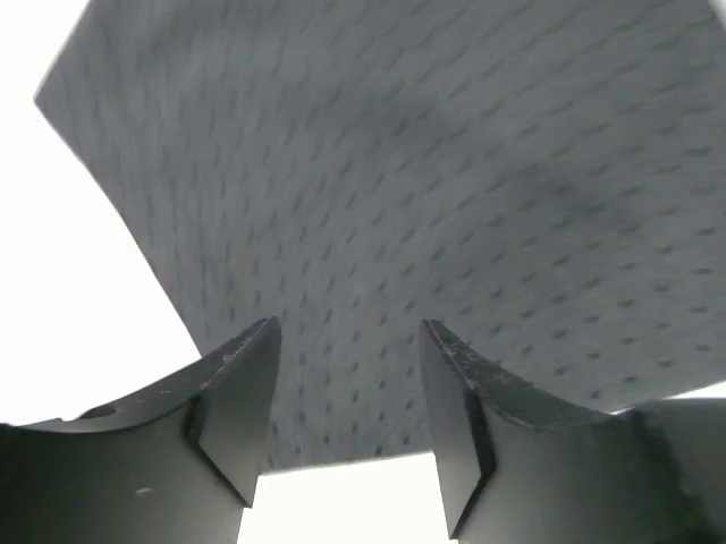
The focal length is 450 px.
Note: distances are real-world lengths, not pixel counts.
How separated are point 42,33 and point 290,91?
21.0 centimetres

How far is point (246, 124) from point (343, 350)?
0.561 feet

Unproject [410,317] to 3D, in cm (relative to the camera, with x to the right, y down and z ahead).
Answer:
(2.9, 2.6, 29.5)

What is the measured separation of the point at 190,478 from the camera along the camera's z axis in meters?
0.078

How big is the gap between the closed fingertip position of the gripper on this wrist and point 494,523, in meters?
0.084

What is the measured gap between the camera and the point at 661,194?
0.256 metres

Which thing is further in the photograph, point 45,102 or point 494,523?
point 45,102

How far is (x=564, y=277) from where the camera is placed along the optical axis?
27.2cm

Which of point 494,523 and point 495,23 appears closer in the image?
point 494,523

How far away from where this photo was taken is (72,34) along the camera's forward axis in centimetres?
33.1

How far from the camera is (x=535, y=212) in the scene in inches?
10.70

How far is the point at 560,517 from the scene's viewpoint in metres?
0.053

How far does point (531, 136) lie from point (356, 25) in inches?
5.20

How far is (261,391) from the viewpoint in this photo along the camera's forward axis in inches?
5.10

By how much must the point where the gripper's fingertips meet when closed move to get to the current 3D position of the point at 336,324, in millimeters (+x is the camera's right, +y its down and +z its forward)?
(-15, 16, 157)

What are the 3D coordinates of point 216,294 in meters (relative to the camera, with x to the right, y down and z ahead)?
(-0.110, 0.012, 0.324)

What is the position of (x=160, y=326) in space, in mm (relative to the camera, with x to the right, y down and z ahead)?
(-157, 37, 338)

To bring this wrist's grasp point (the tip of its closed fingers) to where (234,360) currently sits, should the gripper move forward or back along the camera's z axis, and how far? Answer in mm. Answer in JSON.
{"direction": "back", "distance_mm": 46}

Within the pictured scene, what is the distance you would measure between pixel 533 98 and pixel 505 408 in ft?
0.806

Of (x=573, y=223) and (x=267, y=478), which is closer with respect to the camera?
(x=573, y=223)

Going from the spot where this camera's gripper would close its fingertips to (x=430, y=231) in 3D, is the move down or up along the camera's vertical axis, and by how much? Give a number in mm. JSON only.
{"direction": "up", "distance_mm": 46}

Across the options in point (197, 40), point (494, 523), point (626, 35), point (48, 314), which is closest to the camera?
point (494, 523)

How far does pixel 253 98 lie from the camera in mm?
304

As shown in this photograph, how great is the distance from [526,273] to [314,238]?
140 mm

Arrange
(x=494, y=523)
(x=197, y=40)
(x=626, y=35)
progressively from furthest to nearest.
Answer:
(x=197, y=40) → (x=626, y=35) → (x=494, y=523)

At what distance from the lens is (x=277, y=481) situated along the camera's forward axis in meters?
0.329

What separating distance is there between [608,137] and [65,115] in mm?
385
